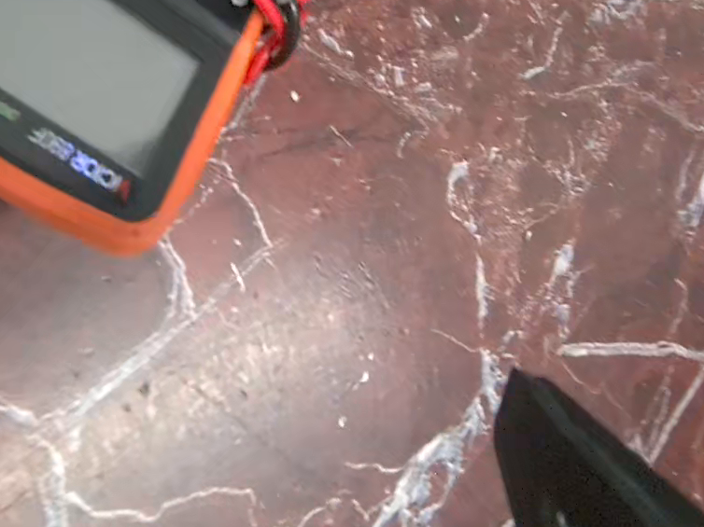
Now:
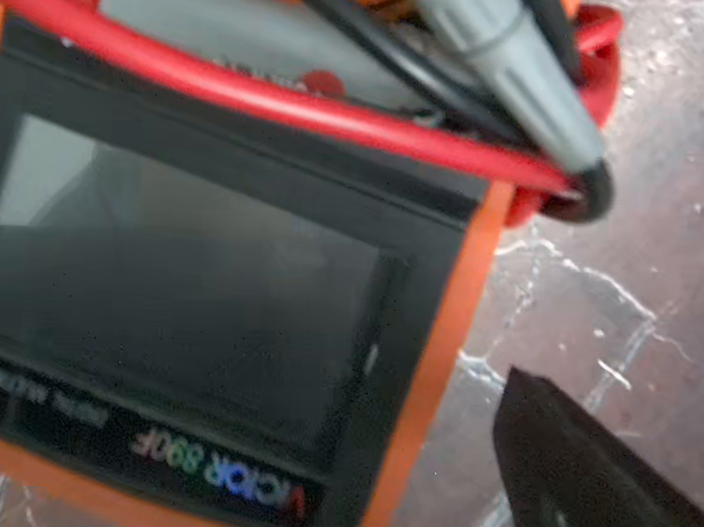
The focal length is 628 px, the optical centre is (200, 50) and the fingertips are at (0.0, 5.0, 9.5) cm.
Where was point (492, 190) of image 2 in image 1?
[242, 45]
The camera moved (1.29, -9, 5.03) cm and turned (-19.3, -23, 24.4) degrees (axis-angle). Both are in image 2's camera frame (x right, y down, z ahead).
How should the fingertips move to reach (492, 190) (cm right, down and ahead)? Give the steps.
Same point in image 1: (242, 45)
Lens distortion: small
Corrected for the turn = (242, 45) rotated by (19.3, 23, -24.4) degrees = (466, -268)
Disparity in y = -268 − 190 = -458 px
Pixels from centre = -268 − 50 = -318 px
Depth = (focal length × move down − pixels from centre × move ahead) / disparity = (628 × (-9) − (-318) × 5.03) / (-458) = (-5652 − (-1599.54)) / (-458) = -4052.46 / (-458) = 8.8 cm
Right of the camera ≈ 4.1 cm
Down from the camera ≈ 1.8 cm
Offset = (right, down, depth) − fingertips = (4.1, 1.8, 8.8) − (0.0, 5.0, 9.5) = (4.1, -3.2, -0.7) cm
Is that point where the fingertips would close? no
